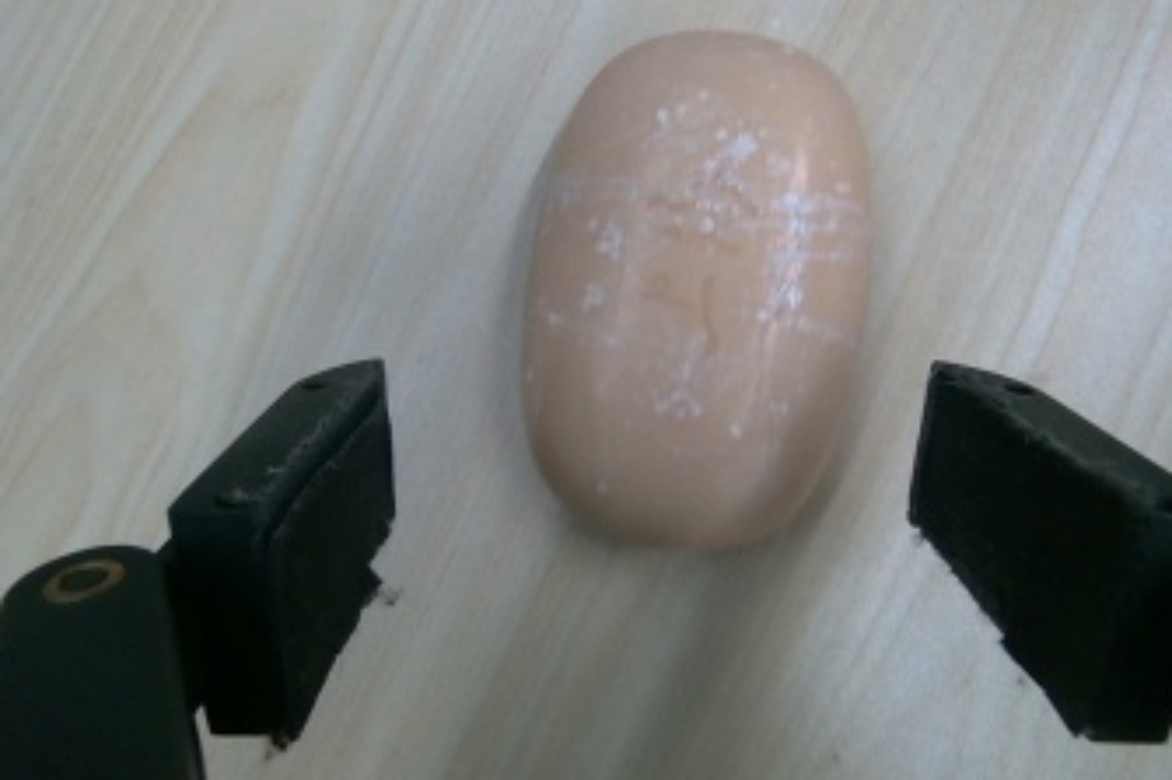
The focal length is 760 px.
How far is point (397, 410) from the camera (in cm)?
15.5
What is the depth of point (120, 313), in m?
0.165
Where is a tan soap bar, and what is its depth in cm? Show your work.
Pixel: (704, 239)
Edge pixels: (664, 544), (731, 34)
Apparent size = √((731 - 664)² + (544 - 34)²) = 514 px
Actual size ≈ 9.0 cm
Distance from the camera = focal length × actual size / apparent size = 760 × 9.0 / 514 = 13.3 cm
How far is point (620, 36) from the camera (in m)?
0.156
